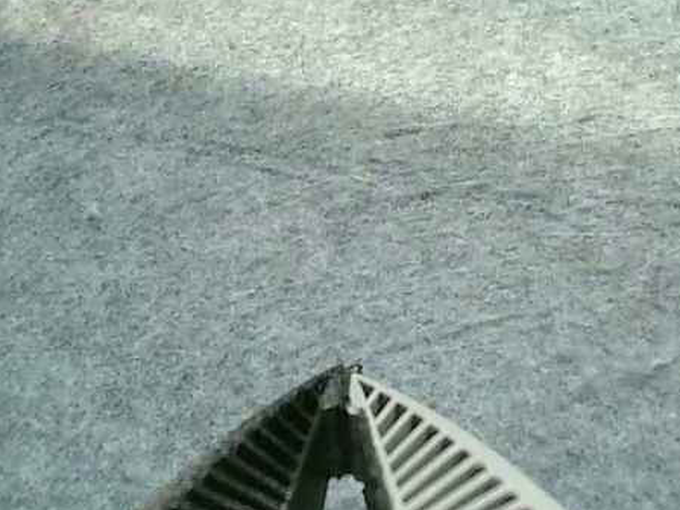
In this image, the depth of the point at (419, 135) is roughly 22.6 centimetres.
Of the point at (12, 113) and the point at (673, 167), the more distant from the viewpoint is the point at (12, 113).
The point at (293, 23) sits 25.8 centimetres from the camera.
Of the point at (586, 52) and the point at (371, 404), the camera is farther from the point at (586, 52).
